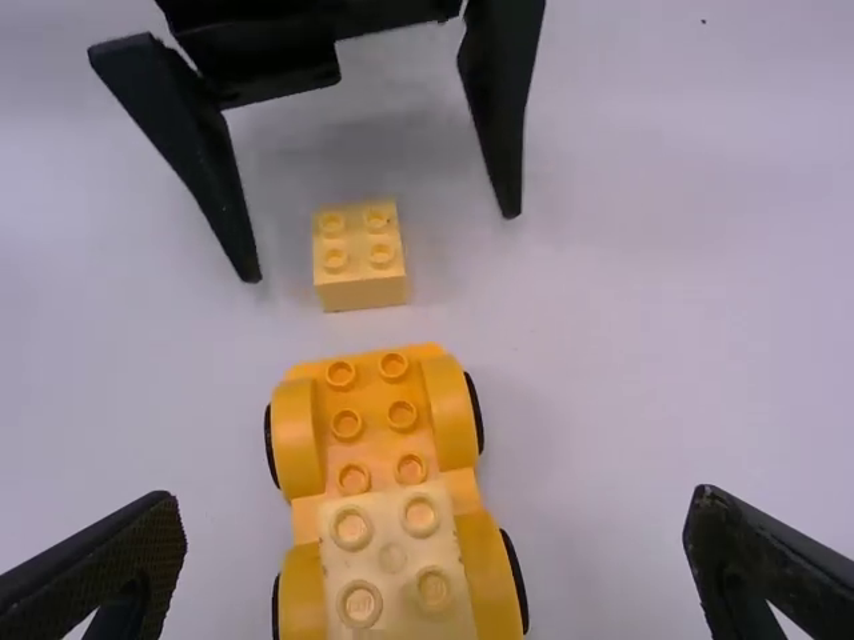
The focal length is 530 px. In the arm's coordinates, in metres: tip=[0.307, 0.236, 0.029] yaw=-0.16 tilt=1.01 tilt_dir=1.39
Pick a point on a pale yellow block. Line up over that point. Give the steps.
Pale yellow block: at (395, 586)
Spot straight below the gripper: (429, 546)
Error right in the picture: about -0.008 m
Error up in the picture: about -0.008 m
Picture right, in the arm's axes = (cos(yaw), sin(yaw)) = (cos(-0.16), sin(-0.16)) = (0.987, -0.159)
Picture up, in the arm's axes = (-sin(yaw), cos(yaw)) = (0.159, 0.987)
Move = error right * picture right + error up * picture up = -0.008 * (0.987, -0.159) + (-0.008) * (0.159, 0.987) = (-0.009, -0.007) m
New position = tip + move = (0.307, 0.236) + (-0.009, -0.007) = (0.298, 0.229) m
Length of the move = sqrt((-0.009)^2 + (-0.007)^2) = 0.011 m
Lined up before moving (within 0.02 m)? 0.011 < 0.02, so yes
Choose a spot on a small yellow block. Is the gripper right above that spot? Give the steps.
Small yellow block: at (356, 246)
Spot straight below the gripper: (429, 546)
Error right in the picture: about -0.026 m
Error up in the picture: about 0.105 m
Picture right, in the arm's axes = (cos(yaw), sin(yaw)) = (cos(-0.16), sin(-0.16)) = (0.987, -0.159)
Picture up, in the arm's axes = (-sin(yaw), cos(yaw)) = (0.159, 0.987)
Move = error right * picture right + error up * picture up = -0.026 * (0.987, -0.159) + 0.105 * (0.159, 0.987) = (-0.009, 0.108) m
New position = tip + move = (0.307, 0.236) + (-0.009, 0.108) = (0.298, 0.344) m
Length of the move = sqrt((-0.009)^2 + 0.108^2) = 0.108 m
Lined up (within 0.02 m)? 0.108 >= 0.02, so no
